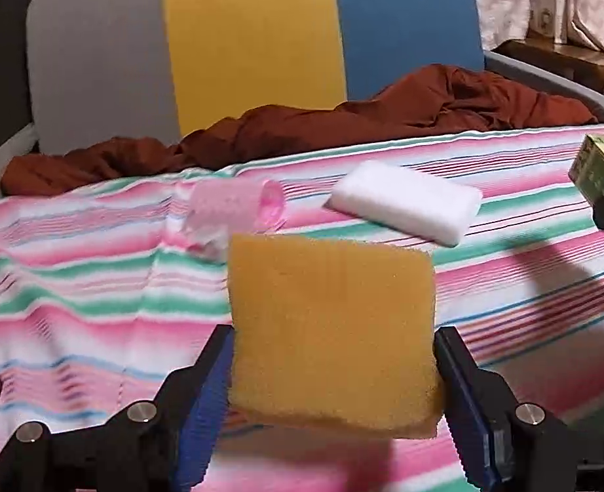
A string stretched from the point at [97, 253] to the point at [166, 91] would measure 0.647m.
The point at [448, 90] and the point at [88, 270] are 0.529m apart.
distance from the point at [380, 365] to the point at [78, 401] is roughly 0.145m
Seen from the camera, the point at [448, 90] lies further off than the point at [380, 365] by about 0.437m.
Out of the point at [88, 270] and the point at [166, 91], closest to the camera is the point at [88, 270].
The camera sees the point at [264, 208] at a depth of 0.257m.
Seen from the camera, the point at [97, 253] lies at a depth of 0.269m.
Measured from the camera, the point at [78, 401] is 0.159m away.
